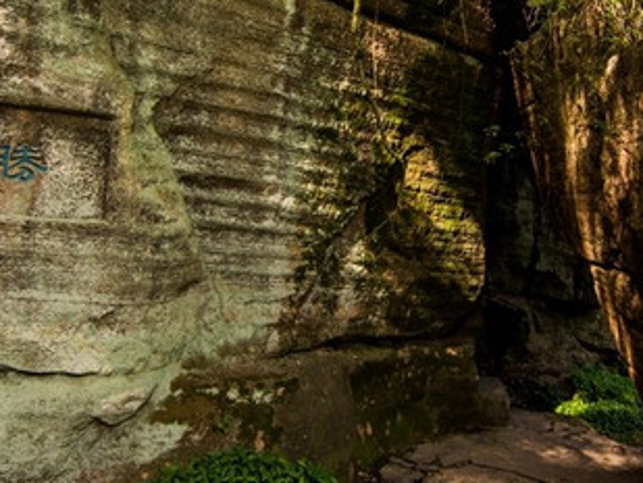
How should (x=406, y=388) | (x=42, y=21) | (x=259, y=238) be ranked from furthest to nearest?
(x=406, y=388) > (x=259, y=238) > (x=42, y=21)

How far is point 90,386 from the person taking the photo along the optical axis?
441 cm

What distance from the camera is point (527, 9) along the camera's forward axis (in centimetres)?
599

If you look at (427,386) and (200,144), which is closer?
(200,144)

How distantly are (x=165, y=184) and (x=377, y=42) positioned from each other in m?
2.10

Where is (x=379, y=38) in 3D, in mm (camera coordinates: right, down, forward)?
(461, -1597, 5646)

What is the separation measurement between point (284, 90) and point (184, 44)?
2.61 ft

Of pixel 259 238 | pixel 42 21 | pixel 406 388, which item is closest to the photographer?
pixel 42 21

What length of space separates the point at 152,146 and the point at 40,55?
2.74ft

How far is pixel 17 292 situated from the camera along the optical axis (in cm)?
417

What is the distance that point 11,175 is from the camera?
13.6ft

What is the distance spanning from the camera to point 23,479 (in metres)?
4.26

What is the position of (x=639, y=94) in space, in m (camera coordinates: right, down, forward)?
(2.10, -0.97, 4.70)

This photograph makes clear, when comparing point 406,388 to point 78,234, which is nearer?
point 78,234

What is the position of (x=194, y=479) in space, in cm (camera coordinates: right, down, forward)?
(-74, 139, 453)

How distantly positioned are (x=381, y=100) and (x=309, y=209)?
43.5 inches

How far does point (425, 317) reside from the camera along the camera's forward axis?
623cm

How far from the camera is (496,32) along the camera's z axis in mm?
6524

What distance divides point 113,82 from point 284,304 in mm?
1921

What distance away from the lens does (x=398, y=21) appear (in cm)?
577

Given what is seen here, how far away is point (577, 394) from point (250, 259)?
5.71 m

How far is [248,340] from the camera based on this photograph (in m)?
5.10

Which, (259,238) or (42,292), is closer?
(42,292)
